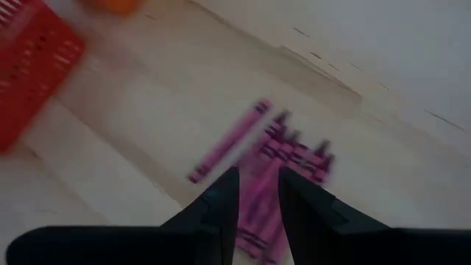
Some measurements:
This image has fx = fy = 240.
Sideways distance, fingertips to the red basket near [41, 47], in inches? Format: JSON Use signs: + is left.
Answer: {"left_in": 6.1}
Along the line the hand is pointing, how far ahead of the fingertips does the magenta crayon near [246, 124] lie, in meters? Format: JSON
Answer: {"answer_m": 0.071}
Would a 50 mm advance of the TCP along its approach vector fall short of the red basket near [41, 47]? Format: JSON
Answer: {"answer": true}
